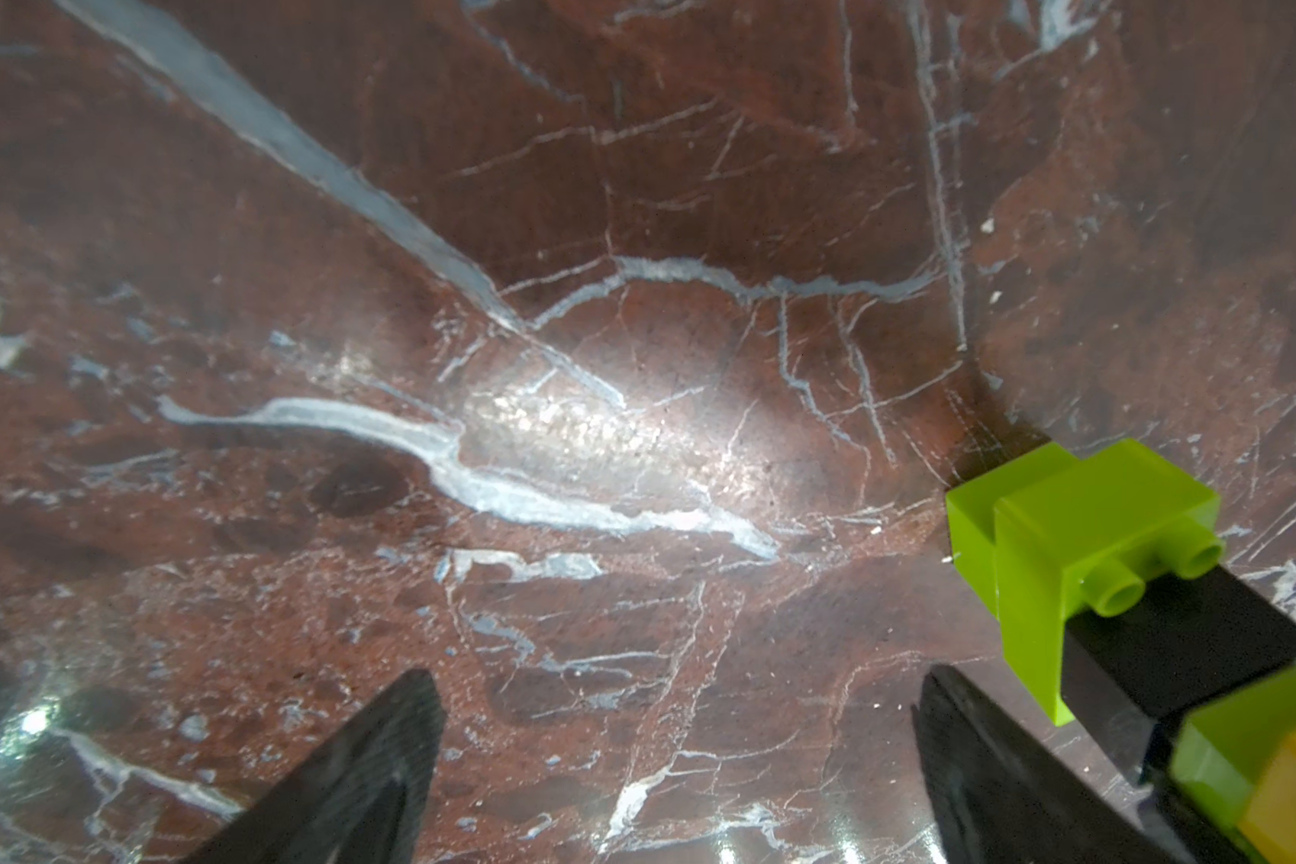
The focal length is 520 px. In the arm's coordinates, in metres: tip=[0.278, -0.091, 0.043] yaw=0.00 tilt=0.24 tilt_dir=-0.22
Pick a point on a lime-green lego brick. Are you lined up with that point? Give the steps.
Lime-green lego brick: pixel (1233, 732)
Going straight down, the gripper lands at: (647, 553)
Offset right in the image ≈ 0.080 m
Offset up in the image ≈ 0.010 m (as if seen from straight overhead; perspective puts the point's pixel below the landing spot)
Image right, in the arm's axes = (cos(yaw), sin(yaw)) = (cos(0.00), sin(0.00)) = (1.000, 0.000)
Image up, in the arm's axes = (-sin(yaw), cos(yaw)) = (0.000, 1.000)
Move = offset right · image right + offset up · image up = 0.080 · (1.000, 0.000) + 0.010 · (0.000, 1.000) = (0.080, 0.010) m
Goal = tip + move = (0.278, -0.091) + (0.080, 0.010) = (0.358, -0.081) m
Distance to move = √(0.080² + 0.010²) = 0.081 m
Lined up (within 0.02 m)? 0.081 ≥ 0.02, so no
